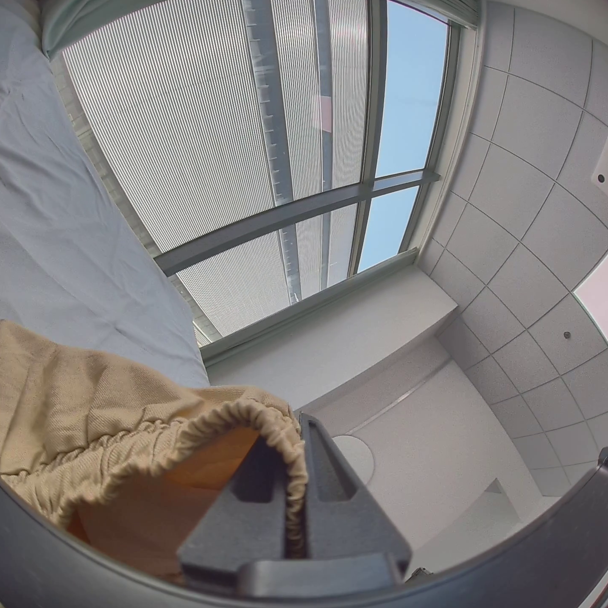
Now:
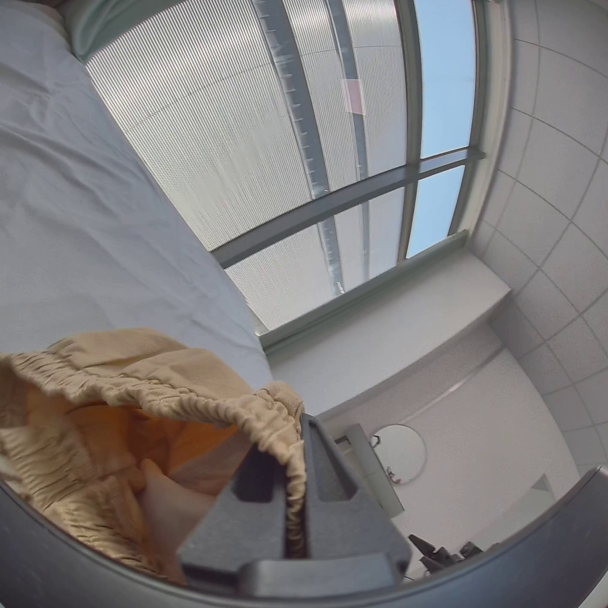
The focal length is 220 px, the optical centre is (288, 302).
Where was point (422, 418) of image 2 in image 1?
[371, 428]
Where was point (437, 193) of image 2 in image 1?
[391, 211]
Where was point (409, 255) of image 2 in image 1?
[360, 270]
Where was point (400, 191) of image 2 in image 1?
[353, 207]
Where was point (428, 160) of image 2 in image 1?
[382, 179]
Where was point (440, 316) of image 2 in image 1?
[387, 330]
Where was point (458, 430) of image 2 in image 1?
[407, 440]
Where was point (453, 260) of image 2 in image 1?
[403, 276]
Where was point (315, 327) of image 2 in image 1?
[262, 337]
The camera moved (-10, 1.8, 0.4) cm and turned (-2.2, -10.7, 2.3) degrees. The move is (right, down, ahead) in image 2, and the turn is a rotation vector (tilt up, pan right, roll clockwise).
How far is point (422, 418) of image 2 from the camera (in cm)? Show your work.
Match in image 1: (371, 428)
Lens distortion: too large to triangulate
Depth ≈ 208.6 cm
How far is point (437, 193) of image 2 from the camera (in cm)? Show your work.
Match in image 1: (391, 211)
Lens distortion: too large to triangulate
Depth ≈ 176.3 cm
